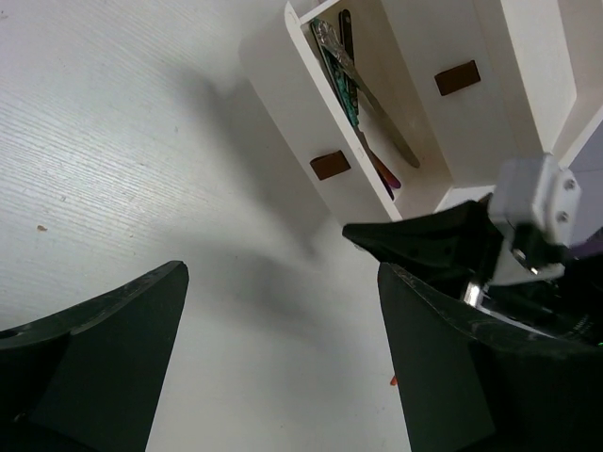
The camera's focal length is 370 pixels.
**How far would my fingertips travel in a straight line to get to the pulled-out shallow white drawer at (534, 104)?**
12.6 in

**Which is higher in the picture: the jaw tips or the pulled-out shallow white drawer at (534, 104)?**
the pulled-out shallow white drawer at (534, 104)

